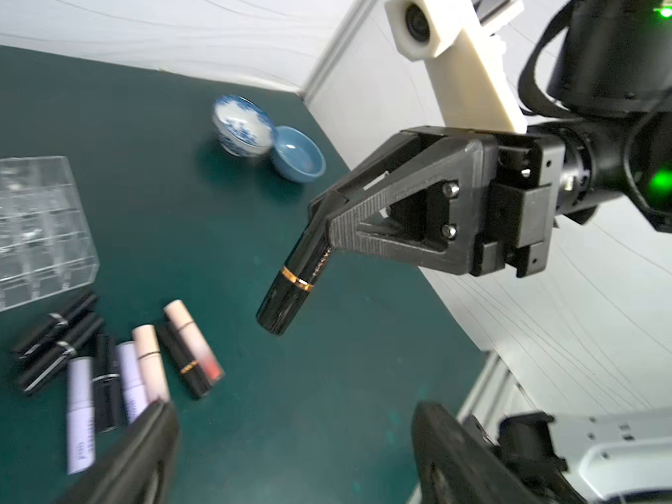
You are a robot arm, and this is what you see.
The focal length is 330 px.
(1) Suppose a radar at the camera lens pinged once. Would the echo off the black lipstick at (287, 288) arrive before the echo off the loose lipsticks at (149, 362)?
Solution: yes
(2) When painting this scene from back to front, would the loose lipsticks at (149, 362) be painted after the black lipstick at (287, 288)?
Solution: no
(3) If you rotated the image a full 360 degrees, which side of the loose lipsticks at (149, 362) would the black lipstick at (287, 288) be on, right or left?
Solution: right
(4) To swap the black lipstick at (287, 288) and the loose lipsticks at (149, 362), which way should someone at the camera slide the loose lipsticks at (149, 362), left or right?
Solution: right
